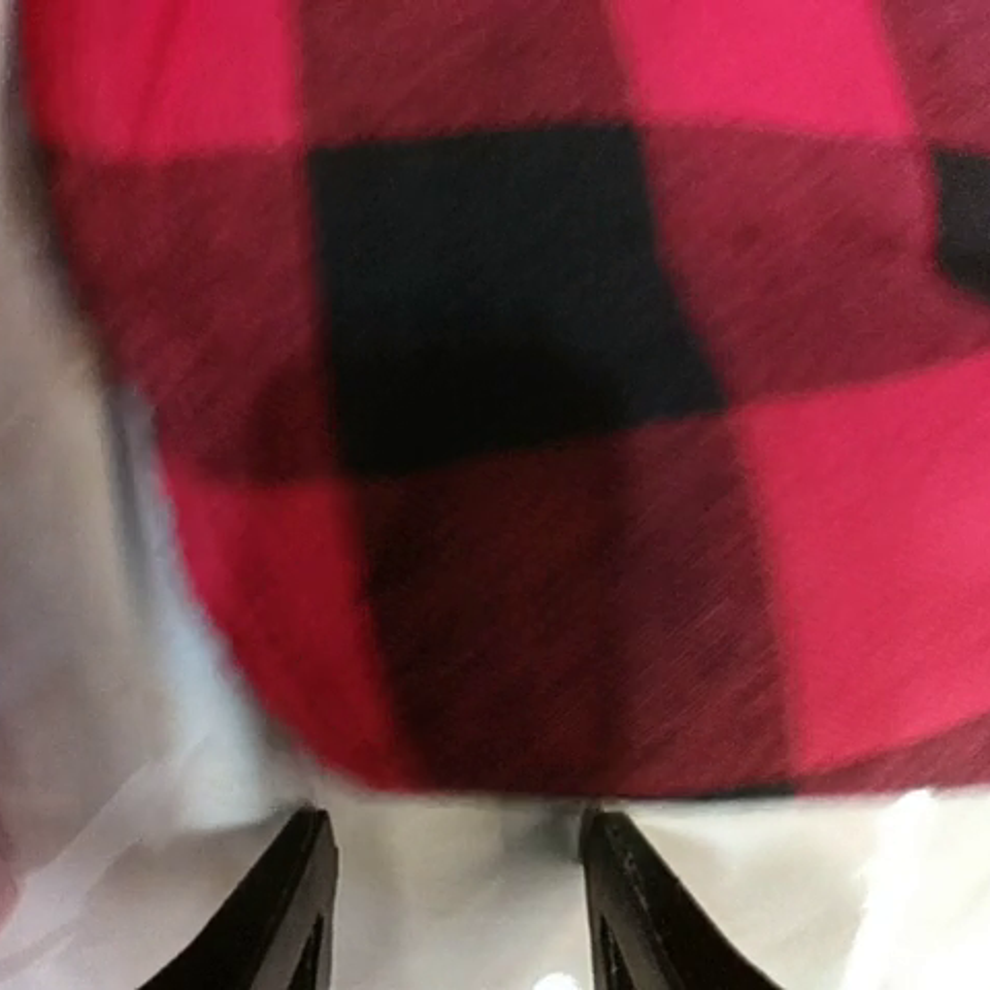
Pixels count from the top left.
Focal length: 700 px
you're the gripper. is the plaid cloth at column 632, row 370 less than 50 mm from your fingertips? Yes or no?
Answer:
No.
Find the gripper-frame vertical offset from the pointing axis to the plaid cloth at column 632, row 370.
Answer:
Up: 67 mm.
